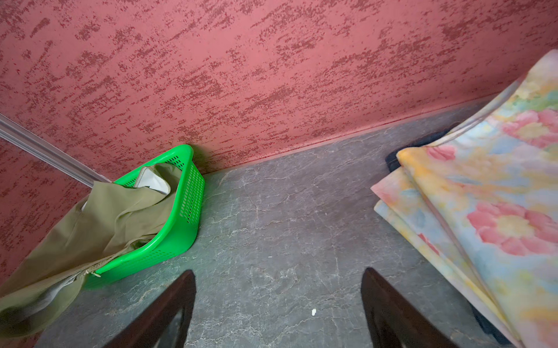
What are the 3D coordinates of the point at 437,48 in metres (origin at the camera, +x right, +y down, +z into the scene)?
(0.243, -0.169, 0.294)

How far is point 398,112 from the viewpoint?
0.377m

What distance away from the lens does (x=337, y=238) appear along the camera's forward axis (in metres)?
0.292

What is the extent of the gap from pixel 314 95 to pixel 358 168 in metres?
0.150

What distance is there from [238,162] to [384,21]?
40.4 centimetres

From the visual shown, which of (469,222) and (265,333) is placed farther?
(265,333)

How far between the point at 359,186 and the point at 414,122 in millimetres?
153

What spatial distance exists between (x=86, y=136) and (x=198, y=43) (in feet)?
1.434

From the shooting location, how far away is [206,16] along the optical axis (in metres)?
0.289

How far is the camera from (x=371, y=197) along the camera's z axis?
1.004ft

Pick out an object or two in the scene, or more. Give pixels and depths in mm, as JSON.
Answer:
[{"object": "bright green perforated plastic basket", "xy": [188, 196], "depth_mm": 405}]

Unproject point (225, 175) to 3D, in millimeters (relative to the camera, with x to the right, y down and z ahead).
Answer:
(-128, 16, 506)

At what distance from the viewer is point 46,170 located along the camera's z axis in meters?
0.561

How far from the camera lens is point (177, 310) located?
3.10 inches

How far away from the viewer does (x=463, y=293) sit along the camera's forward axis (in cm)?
17.6

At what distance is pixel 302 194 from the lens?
1.201 ft

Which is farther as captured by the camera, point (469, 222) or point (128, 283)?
point (128, 283)
